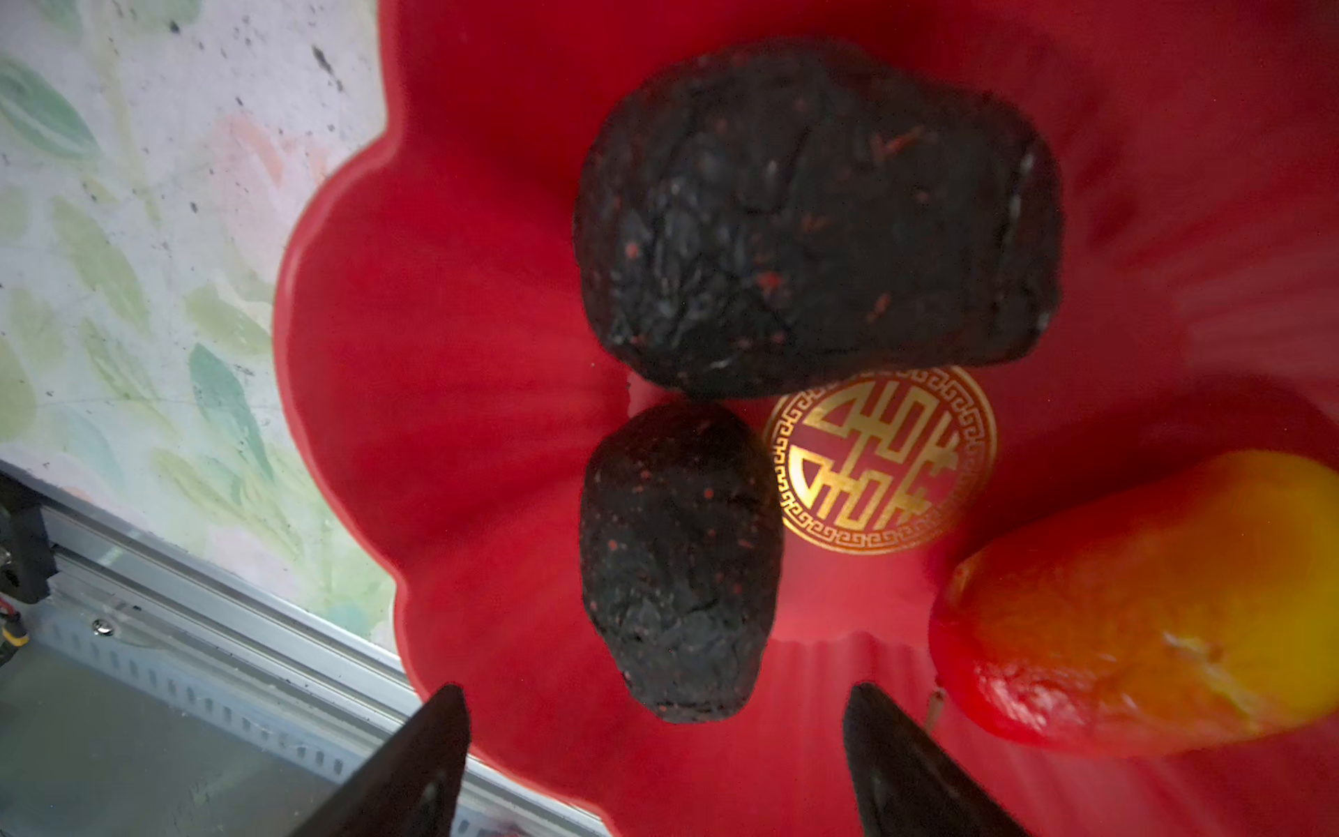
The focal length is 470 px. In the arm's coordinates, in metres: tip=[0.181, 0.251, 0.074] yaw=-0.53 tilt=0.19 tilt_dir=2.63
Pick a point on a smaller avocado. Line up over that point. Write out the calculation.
Smaller avocado: pixel (681, 566)
Where the gripper would land: (668, 666)
Error right in the picture ≈ 0.002 m
Error up in the picture ≈ 0.027 m
Picture right, in the arm's axes = (cos(yaw), sin(yaw)) = (cos(-0.53), sin(-0.53)) = (0.863, -0.506)
Picture up, in the arm's axes = (-sin(yaw), cos(yaw)) = (0.506, 0.863)
Move = error right · picture right + error up · picture up = 0.002 · (0.863, -0.506) + 0.027 · (0.506, 0.863) = (0.015, 0.022) m
New position = tip + move = (0.181, 0.251) + (0.015, 0.022) = (0.196, 0.273) m
Length of the move = √(0.015² + 0.022²) = 0.027 m
Lined up before moving (within 0.02 m)? 0.027 ≥ 0.02, so no
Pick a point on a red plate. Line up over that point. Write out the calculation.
Red plate: pixel (450, 362)
Where the gripper would land: (668, 666)
Error right in the picture ≈ -0.054 m
Error up in the picture ≈ 0.054 m
Picture right, in the arm's axes = (cos(yaw), sin(yaw)) = (cos(-0.53), sin(-0.53)) = (0.863, -0.506)
Picture up, in the arm's axes = (-sin(yaw), cos(yaw)) = (0.506, 0.863)
Move = error right · picture right + error up · picture up = -0.054 · (0.863, -0.506) + 0.054 · (0.506, 0.863) = (-0.019, 0.074) m
New position = tip + move = (0.181, 0.251) + (-0.019, 0.074) = (0.162, 0.325) m
Length of the move = √((-0.019)² + 0.074²) = 0.076 m
Lined up before moving (within 0.02 m)? 0.076 ≥ 0.02, so no
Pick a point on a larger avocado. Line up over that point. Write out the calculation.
Larger avocado: pixel (820, 219)
Where the gripper would land: (668, 666)
Error right in the picture ≈ 0.018 m
Error up in the picture ≈ 0.085 m
Picture right, in the arm's axes = (cos(yaw), sin(yaw)) = (cos(-0.53), sin(-0.53)) = (0.863, -0.506)
Picture up, in the arm's axes = (-sin(yaw), cos(yaw)) = (0.506, 0.863)
Move = error right · picture right + error up · picture up = 0.018 · (0.863, -0.506) + 0.085 · (0.506, 0.863) = (0.059, 0.064) m
New position = tip + move = (0.181, 0.251) + (0.059, 0.064) = (0.240, 0.315) m
Length of the move = √(0.059² + 0.064²) = 0.087 m
Lined up before moving (within 0.02 m)? 0.087 ≥ 0.02, so no
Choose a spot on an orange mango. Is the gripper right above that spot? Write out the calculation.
Orange mango: pixel (1143, 600)
Where the gripper would land: (668, 666)
Error right in the picture ≈ 0.091 m
Error up in the picture ≈ 0.020 m
Picture right, in the arm's axes = (cos(yaw), sin(yaw)) = (cos(-0.53), sin(-0.53)) = (0.863, -0.506)
Picture up, in the arm's axes = (-sin(yaw), cos(yaw)) = (0.506, 0.863)
Move = error right · picture right + error up · picture up = 0.091 · (0.863, -0.506) + 0.020 · (0.506, 0.863) = (0.089, -0.029) m
New position = tip + move = (0.181, 0.251) + (0.089, -0.029) = (0.270, 0.222) m
Length of the move = √(0.089² + (-0.029)²) = 0.094 m
Lined up (within 0.02 m)? 0.094 ≥ 0.02, so no
